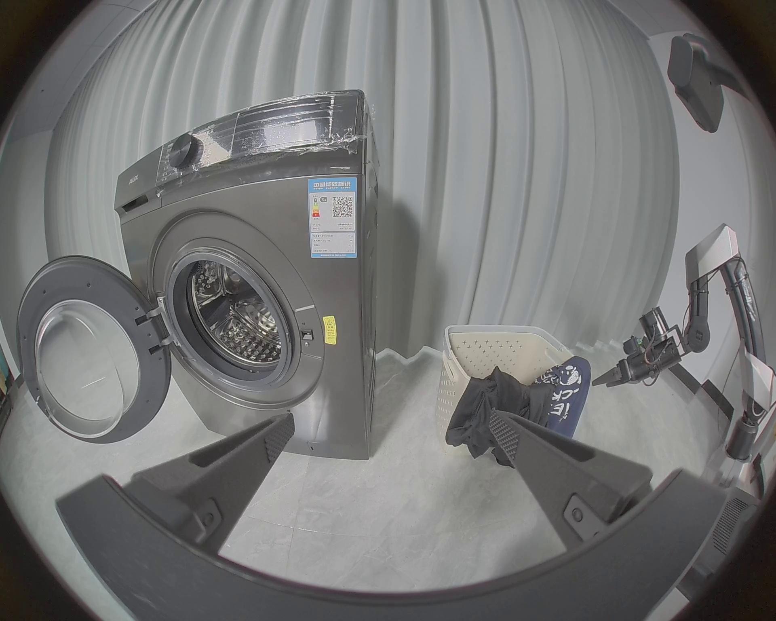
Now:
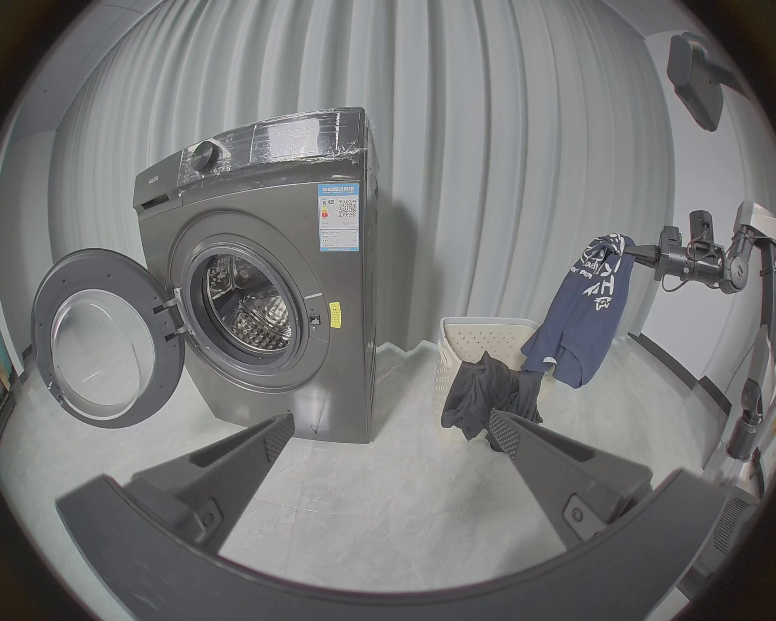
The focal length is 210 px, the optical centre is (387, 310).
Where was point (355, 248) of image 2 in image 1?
[352, 253]
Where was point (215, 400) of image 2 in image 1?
[206, 412]
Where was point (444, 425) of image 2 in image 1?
[449, 442]
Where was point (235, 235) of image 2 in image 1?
[218, 239]
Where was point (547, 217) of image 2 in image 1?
[554, 219]
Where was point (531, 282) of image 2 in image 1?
[537, 286]
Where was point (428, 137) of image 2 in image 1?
[431, 133]
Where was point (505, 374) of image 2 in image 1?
[515, 390]
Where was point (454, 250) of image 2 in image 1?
[458, 253]
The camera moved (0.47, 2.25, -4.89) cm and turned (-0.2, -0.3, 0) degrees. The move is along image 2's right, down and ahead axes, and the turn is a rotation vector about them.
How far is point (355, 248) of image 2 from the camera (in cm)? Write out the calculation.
In image 1: (352, 253)
Lens distortion: small
Corrected for the turn = (352, 253) rotated by (0.2, 0.3, 0) degrees = (353, 252)
Shift in y = 252 - 248 = 4 px, too small to triangulate
Depth by eye: about 33.8 cm
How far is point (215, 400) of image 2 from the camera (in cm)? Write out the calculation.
In image 1: (206, 412)
Lens distortion: too large to triangulate
Depth by eye: about 54.7 cm
